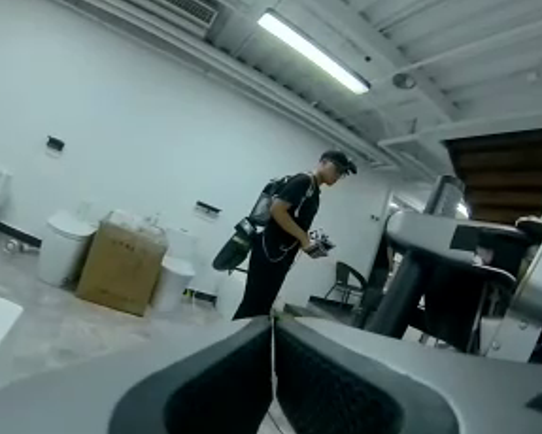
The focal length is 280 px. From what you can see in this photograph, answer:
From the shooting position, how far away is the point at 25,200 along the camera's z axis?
2.402 metres

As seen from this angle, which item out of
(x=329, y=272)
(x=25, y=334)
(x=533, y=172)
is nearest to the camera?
(x=25, y=334)

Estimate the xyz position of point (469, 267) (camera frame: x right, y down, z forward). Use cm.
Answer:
(13.6, 3.8, 17.6)

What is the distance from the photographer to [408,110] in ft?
9.916

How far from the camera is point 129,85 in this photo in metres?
2.681

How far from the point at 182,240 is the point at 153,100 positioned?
1.557m

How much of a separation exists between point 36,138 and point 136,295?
1923mm

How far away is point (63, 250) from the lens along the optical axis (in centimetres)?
196.0

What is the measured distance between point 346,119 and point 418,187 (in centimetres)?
203.0

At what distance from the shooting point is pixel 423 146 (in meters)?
3.461

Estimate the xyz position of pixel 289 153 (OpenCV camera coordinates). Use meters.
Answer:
(0.248, -0.825, 3.646)

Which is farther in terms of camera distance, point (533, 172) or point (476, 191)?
point (476, 191)

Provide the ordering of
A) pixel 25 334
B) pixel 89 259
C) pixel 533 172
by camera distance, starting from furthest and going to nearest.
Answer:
1. pixel 533 172
2. pixel 89 259
3. pixel 25 334

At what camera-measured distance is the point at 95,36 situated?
2416mm

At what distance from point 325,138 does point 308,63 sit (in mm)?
1209

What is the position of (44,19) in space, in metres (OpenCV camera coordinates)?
(-2.486, -2.042, 2.127)

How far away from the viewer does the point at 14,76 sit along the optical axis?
2.121 meters

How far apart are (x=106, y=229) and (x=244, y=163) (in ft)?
5.936

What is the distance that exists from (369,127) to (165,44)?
2889 mm

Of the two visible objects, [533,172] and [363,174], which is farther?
[363,174]

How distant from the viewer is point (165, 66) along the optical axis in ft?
9.205

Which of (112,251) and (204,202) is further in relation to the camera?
(204,202)

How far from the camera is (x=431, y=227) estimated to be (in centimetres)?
20.3
